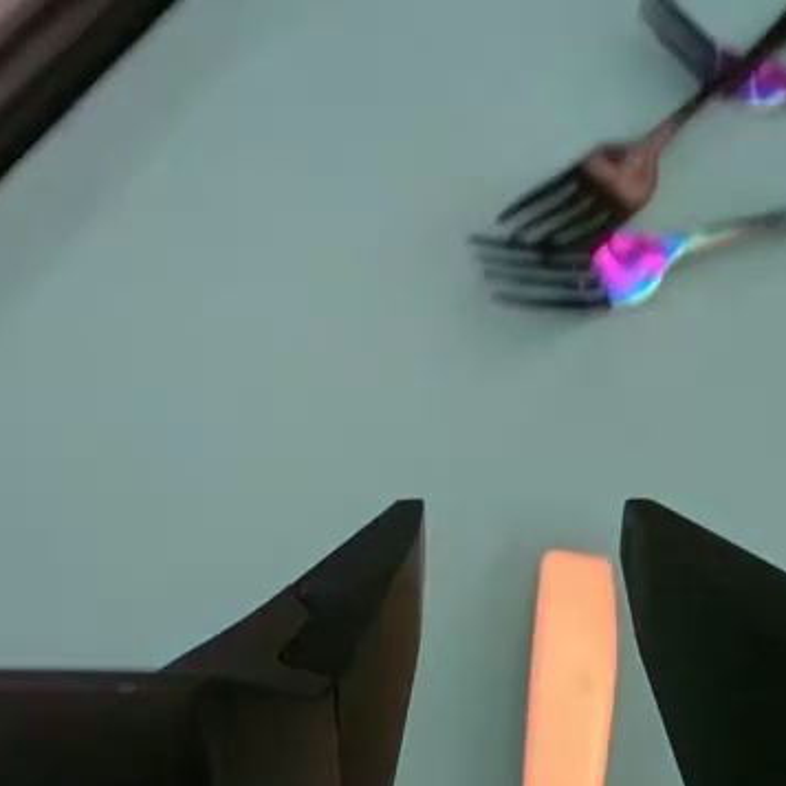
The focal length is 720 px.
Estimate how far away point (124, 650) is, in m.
0.163
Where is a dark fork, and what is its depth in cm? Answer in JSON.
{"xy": [588, 199], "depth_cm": 21.7}
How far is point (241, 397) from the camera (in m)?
0.186
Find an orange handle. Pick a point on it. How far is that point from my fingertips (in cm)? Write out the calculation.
Where the fingertips would meet: pixel (521, 528), depth: about 11.0 cm
Orange handle: pixel (573, 635), depth: about 17.0 cm
Ahead = object depth - fingertip depth = 17.0 - 11.0 = 6.0 cm
Right of the fingertips: about 1.8 cm
Down from the fingertips: about 3.6 cm
Straight-line distance = sqrt(ahead^2 + right^2 + down^2) = sqrt(6.0^2 + 1.8^2 + 3.6^2) = 7.2 cm
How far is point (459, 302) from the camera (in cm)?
20.4
